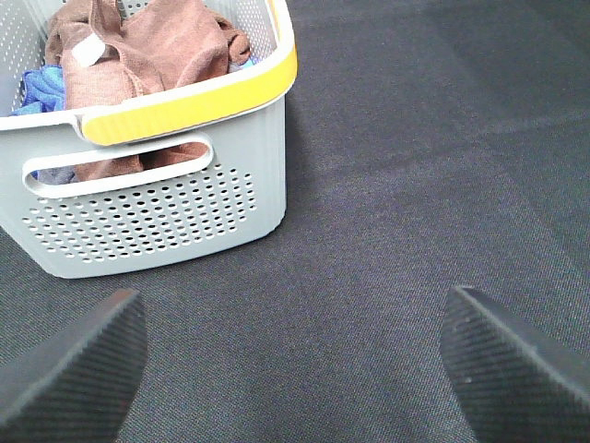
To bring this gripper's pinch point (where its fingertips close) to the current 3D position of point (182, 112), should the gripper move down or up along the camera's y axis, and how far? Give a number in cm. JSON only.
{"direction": "up", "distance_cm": 8.6}

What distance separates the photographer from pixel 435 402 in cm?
34.0

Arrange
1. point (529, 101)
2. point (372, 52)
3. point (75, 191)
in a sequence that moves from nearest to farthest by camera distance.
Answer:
point (75, 191)
point (529, 101)
point (372, 52)

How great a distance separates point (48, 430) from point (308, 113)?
50.2 cm

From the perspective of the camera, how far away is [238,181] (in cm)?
35.8

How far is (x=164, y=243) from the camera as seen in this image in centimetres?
39.0

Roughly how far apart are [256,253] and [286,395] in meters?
0.130

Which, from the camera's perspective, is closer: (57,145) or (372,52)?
(57,145)

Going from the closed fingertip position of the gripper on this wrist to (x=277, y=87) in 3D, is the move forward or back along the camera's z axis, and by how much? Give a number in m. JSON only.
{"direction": "forward", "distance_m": 0.179}

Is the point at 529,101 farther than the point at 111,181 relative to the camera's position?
Yes

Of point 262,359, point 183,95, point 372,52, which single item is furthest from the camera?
point 372,52

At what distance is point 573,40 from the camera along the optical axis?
63.3cm

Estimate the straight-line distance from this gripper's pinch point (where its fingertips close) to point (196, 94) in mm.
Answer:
191

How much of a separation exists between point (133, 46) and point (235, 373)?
396 millimetres

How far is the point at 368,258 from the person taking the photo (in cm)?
42.0

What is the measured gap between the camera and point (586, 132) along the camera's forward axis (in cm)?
51.6

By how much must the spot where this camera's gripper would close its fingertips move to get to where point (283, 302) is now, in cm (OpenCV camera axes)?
(-0.8, 5.6, 27.4)

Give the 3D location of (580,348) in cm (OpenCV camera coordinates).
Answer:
(22.7, 11.6, 36.3)

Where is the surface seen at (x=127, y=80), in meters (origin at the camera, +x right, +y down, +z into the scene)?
(-0.165, -0.120, 0.458)

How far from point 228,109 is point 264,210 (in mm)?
133

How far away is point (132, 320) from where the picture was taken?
0.357 feet

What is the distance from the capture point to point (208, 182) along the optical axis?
0.347m

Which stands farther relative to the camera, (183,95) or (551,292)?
(551,292)

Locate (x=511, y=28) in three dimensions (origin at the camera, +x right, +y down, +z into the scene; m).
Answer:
(0.311, -0.247, 0.656)

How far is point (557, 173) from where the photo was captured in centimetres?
47.9

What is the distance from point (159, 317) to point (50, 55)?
349mm
